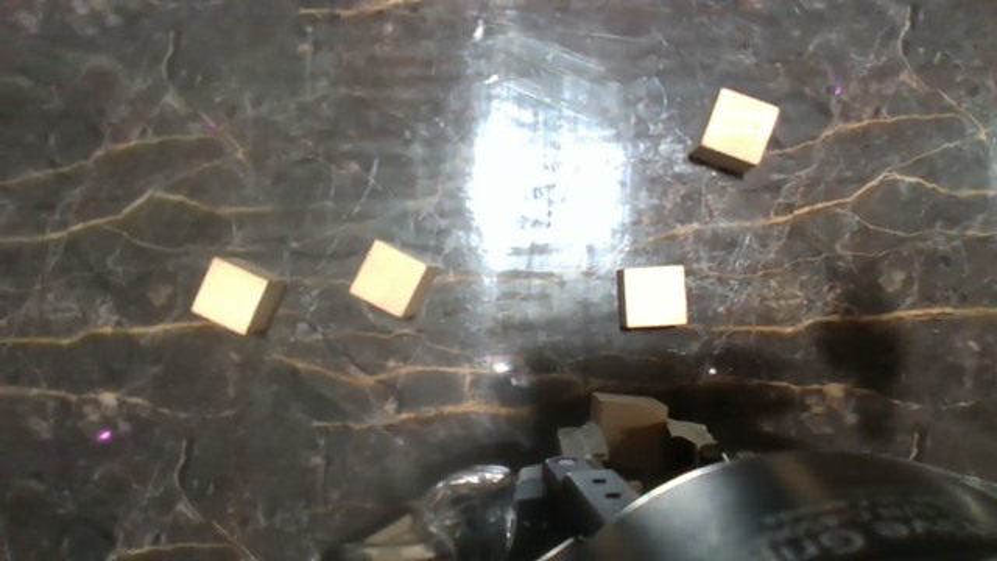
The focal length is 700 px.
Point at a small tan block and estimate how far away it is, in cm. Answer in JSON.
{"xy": [742, 117], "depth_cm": 22.6}
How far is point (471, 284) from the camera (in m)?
0.250
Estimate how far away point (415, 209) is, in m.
0.250
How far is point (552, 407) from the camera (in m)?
0.250
